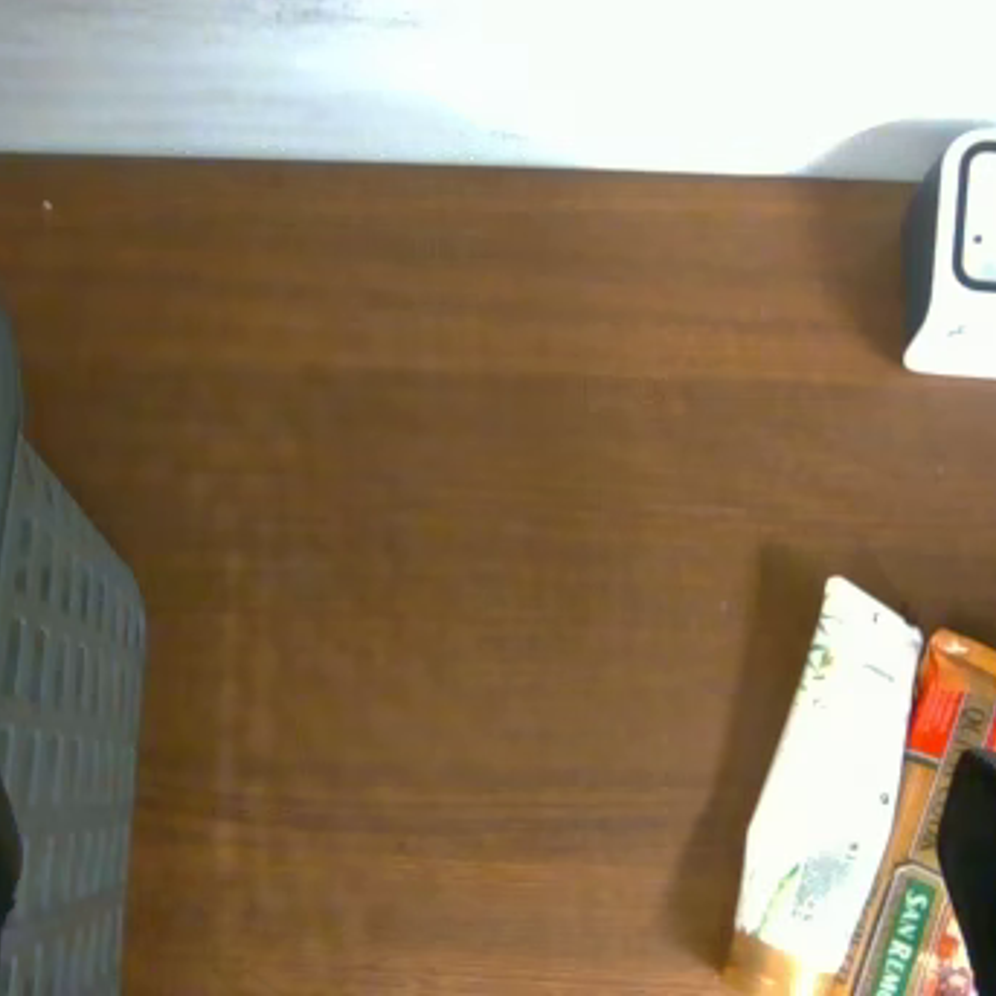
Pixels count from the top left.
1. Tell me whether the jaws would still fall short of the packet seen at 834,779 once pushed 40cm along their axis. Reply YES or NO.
NO.
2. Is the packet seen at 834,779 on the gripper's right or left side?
It's right for the packet seen at 834,779.
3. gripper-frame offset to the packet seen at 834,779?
Move the gripper 17.6cm right, 27.4cm down and 28.9cm forward.
